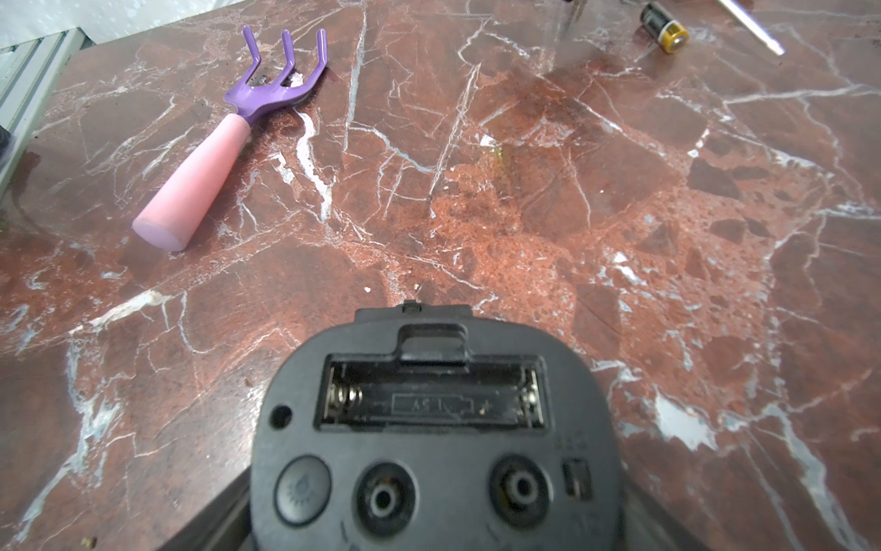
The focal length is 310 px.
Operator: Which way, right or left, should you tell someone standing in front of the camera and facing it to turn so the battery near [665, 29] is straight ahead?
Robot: left
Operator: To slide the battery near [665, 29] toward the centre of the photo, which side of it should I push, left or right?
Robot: right
